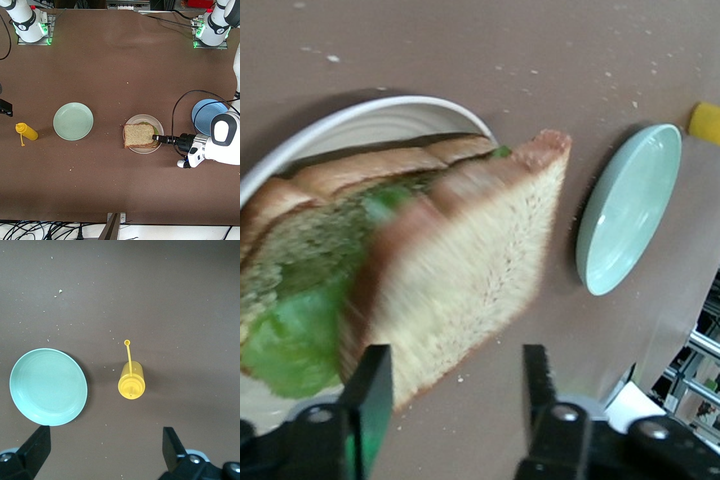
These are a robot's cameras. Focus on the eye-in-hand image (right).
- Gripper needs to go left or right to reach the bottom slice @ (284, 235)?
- Left, no doubt.
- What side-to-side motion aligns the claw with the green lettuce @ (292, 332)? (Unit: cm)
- It comes to 7.0 centimetres left.
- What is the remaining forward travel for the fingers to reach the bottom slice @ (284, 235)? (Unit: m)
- 0.029 metres more.
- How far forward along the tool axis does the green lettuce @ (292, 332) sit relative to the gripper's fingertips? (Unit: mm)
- Approximately 40 millimetres.
